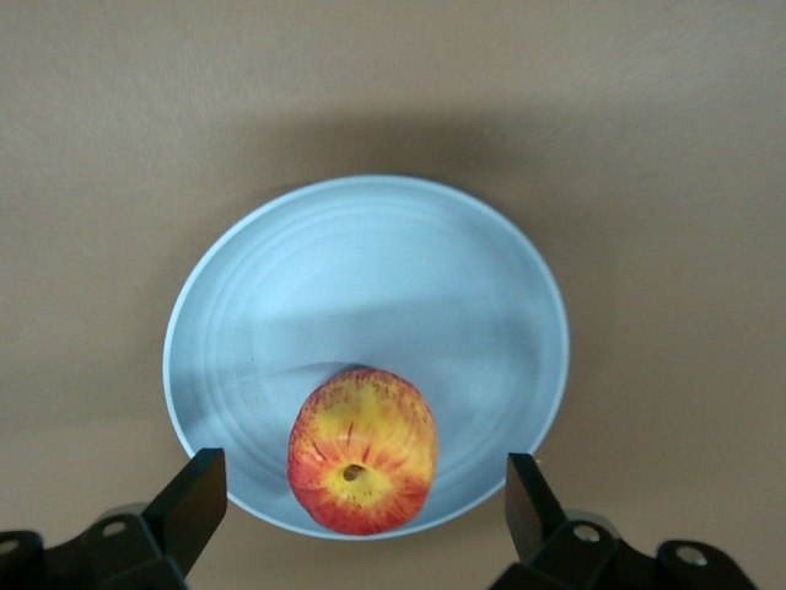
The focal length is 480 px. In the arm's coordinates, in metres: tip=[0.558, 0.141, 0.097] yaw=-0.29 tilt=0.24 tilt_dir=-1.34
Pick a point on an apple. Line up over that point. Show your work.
Apple: pixel (361, 461)
Spot straight below the gripper: (360, 413)
Gap right in the image ≈ -0.001 m
Gap up in the image ≈ -0.019 m
Image right, in the arm's axes = (cos(yaw), sin(yaw)) = (cos(-0.29), sin(-0.29)) = (0.958, -0.286)
Image up, in the arm's axes = (-sin(yaw), cos(yaw)) = (0.286, 0.958)
Move = gap right * image right + gap up * image up = -0.001 * (0.958, -0.286) + (-0.019) * (0.286, 0.958) = (-0.006, -0.018) m
New position = tip + move = (0.558, 0.141) + (-0.006, -0.018) = (0.552, 0.123) m
Distance to move = sqrt((-0.006)^2 + (-0.018)^2) = 0.019 m
Already lined up (within 0.02 m)? 0.019 < 0.02, so yes
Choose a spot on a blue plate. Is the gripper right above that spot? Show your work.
Blue plate: pixel (399, 275)
Spot straight below the gripper: (360, 413)
Gap right in the image ≈ 0.025 m
Gap up in the image ≈ 0.048 m
Image right, in the arm's axes = (cos(yaw), sin(yaw)) = (cos(-0.29), sin(-0.29)) = (0.958, -0.286)
Image up, in the arm's axes = (-sin(yaw), cos(yaw)) = (0.286, 0.958)
Move = gap right * image right + gap up * image up = 0.025 * (0.958, -0.286) + 0.048 * (0.286, 0.958) = (0.038, 0.039) m
New position = tip + move = (0.558, 0.141) + (0.038, 0.039) = (0.596, 0.180) m
Distance to move = sqrt(0.038^2 + 0.039^2) = 0.054 m
Lined up (within 0.02 m)? 0.054 >= 0.02, so no
